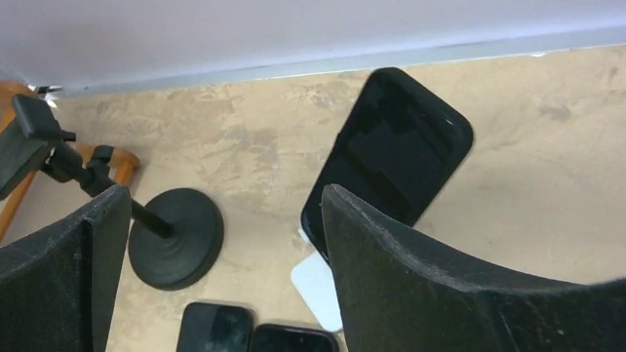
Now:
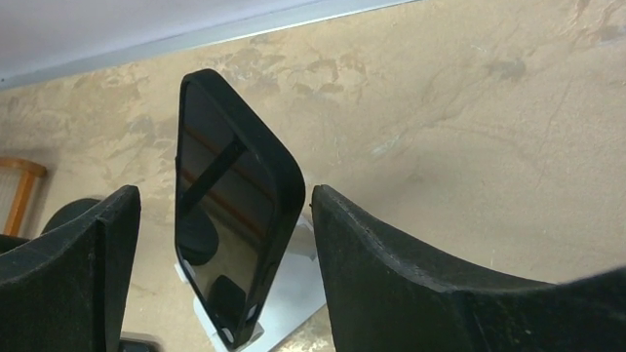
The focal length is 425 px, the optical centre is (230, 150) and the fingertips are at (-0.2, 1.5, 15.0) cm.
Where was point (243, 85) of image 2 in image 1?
[332, 108]
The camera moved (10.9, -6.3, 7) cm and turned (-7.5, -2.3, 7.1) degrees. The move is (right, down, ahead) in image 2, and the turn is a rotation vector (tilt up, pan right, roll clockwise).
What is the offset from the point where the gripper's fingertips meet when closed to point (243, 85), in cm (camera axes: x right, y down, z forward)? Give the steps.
Same point in image 1: (332, 108)
Lens distortion: small
Without the rotation = (332, 108) rotated by (7.5, 2.3, -7.1) degrees = (343, 36)
Parallax in x = 343 − 243 = 100 px
Pixels from centre = 343 − 230 = 113 px
Depth = (focal length × move right − pixels from centre × move ahead) / parallax = (425 × 10.9 − 113 × 7) / 100 = (4632.5 − 791) / 100 = 3841.5 / 100 = 38.4 cm
Right of the camera = (x − centre x) × depth / focal length = (243 − 230) × 38.4 / 425 = 1.2 cm
Down from the camera = (y − centre y) × depth / focal length = (85 − 150) × 38.4 / 425 = -5.9 cm
Offset = (right, down, depth) − fingertips = (1.2, -5.9, 38.4) − (-0.2, 1.5, 15.0) = (1.4, -7.4, 23.4) cm
Between the fingers? no
